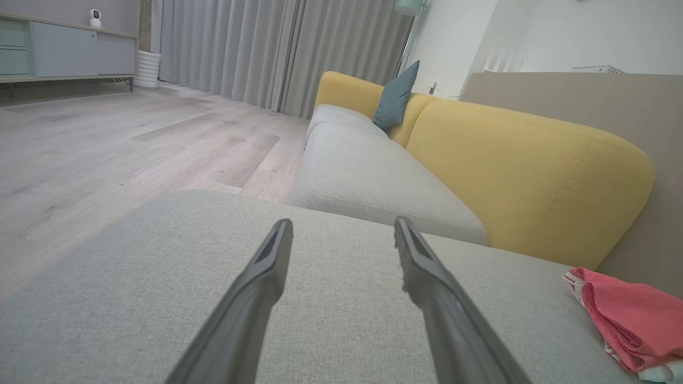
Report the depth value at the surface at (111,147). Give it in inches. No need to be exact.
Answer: 51 inches
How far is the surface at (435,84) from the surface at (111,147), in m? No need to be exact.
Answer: 2.31 metres
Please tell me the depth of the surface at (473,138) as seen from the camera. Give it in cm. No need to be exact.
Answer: 101 centimetres
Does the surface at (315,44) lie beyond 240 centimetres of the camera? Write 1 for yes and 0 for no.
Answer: 1
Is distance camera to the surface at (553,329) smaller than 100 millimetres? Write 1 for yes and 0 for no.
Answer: 0
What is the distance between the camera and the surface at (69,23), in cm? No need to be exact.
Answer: 158 centimetres
